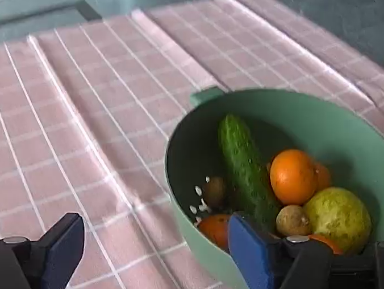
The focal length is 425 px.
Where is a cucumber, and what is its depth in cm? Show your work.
Location: (243, 169)
Edges: (229, 181), (264, 167)
Size in pixels = sqrt((264 - 229)^2 + (181 - 167)^2) = 38 px
True size: about 3.1 cm
Distance = focal length * true size / size in pixels = 425 * 3.1 / 38 = 34.7 cm
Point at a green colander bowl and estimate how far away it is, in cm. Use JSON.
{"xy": [370, 132], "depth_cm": 34.0}
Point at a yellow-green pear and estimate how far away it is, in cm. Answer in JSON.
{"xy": [337, 218], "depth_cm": 29.2}
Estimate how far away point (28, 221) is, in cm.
35.2
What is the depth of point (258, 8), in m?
0.695
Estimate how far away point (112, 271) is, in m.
0.321
